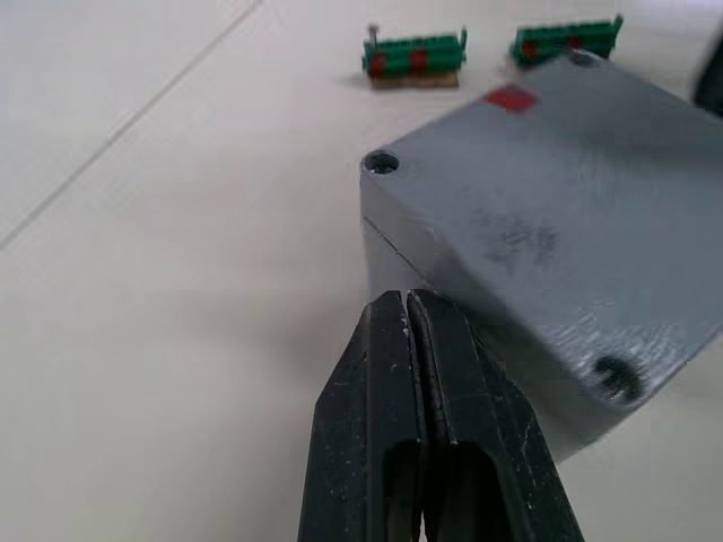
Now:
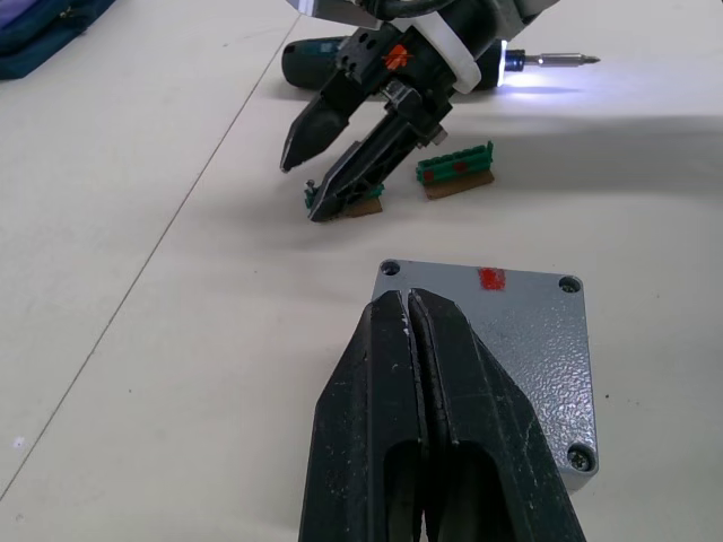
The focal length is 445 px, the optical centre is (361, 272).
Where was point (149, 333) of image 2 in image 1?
[139, 179]
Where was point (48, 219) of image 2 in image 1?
[44, 46]
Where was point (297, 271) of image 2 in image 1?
[339, 138]
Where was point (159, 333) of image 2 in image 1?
[152, 180]
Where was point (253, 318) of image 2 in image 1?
[274, 181]
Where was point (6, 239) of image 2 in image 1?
out of view
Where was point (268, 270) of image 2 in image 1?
[302, 132]
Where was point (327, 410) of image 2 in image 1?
on the gripper
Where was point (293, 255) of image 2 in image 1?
[336, 120]
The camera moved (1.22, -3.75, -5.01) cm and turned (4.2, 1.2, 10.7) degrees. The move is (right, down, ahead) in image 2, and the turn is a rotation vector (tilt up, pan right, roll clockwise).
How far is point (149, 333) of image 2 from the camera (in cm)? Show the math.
Same point in image 1: (139, 179)
Lens distortion: small
Without the rotation = (139, 179) rotated by (-4.2, -1.2, -10.7) degrees = (119, 255)
Parallax in y = 255 − 333 = -78 px
Pixels from centre = 255 − 272 = -17 px
Depth = (focal length × move down − pixels from centre × move ahead) ÷ parallax = (445 × (-3.75) − (-17) × (-5.01)) ÷ (-78) = (-1668.75 − 85.17) ÷ (-78) = -1753.92 ÷ (-78) = 22.5 cm
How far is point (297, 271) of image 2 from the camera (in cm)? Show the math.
Same point in image 1: (339, 138)
Lens distortion: small
Without the rotation = (339, 138) rotated by (-4.2, -1.2, -10.7) degrees = (309, 180)
Parallax in y = 180 − 271 = -91 px
Pixels from centre = 180 − 272 = -92 px
Depth = (focal length × move down − pixels from centre × move ahead) ÷ parallax = (445 × (-3.75) − (-92) × (-5.01)) ÷ (-91) = (-1668.75 − 460.92) ÷ (-91) = -2129.67 ÷ (-91) = 23.4 cm
